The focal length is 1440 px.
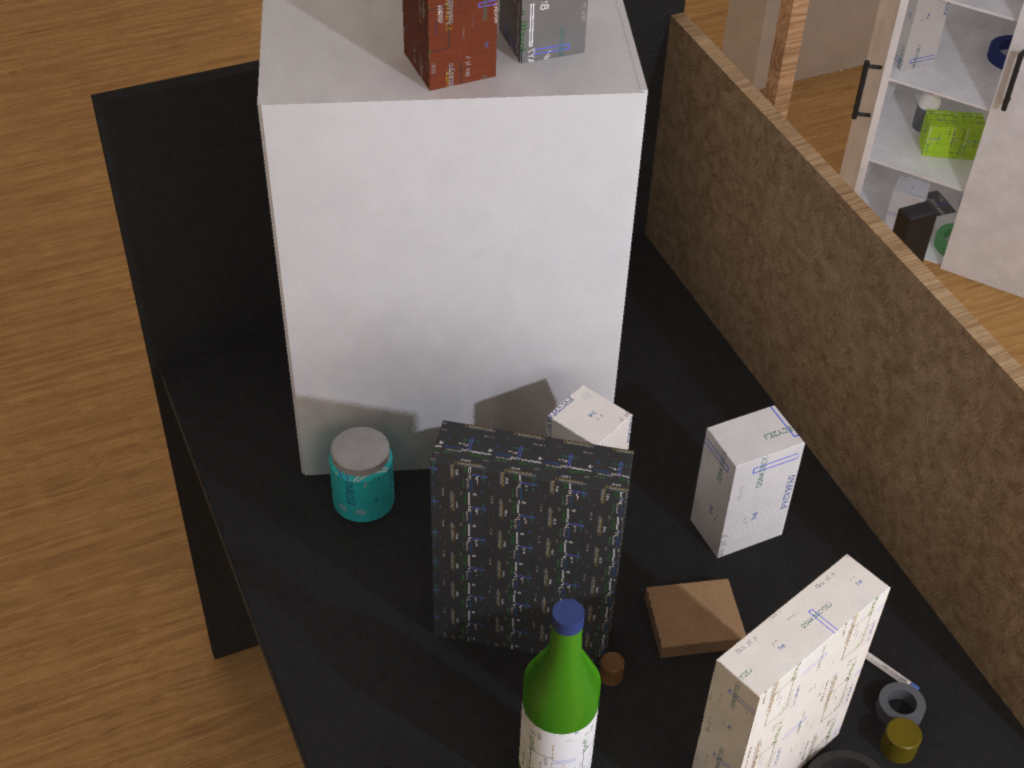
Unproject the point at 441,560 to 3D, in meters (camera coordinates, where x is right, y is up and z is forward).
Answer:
(-0.077, -0.192, 1.561)

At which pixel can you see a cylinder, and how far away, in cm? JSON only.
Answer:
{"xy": [901, 740], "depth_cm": 154.6}

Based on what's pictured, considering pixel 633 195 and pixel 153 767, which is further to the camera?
pixel 153 767

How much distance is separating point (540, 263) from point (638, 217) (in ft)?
1.892

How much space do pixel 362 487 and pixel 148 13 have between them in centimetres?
259.1

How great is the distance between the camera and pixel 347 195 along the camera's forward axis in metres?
1.521

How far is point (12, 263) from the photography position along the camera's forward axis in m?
3.178

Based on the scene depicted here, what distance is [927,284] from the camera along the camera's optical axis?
154.8 centimetres

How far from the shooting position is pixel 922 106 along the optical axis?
125.17 inches

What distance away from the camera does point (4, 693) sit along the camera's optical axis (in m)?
2.415

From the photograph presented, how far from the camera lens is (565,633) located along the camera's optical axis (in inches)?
52.23

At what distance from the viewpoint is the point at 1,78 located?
3.677 metres

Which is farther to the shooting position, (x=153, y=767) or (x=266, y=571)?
(x=153, y=767)

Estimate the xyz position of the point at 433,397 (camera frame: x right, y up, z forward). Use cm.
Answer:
(-9.6, -1.6, 175.2)

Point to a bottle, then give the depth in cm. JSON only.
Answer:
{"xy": [560, 697], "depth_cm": 137.6}

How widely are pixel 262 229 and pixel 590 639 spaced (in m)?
0.696

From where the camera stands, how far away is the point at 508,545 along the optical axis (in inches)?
59.84

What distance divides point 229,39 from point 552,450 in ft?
8.814

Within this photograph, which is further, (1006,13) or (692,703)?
(1006,13)
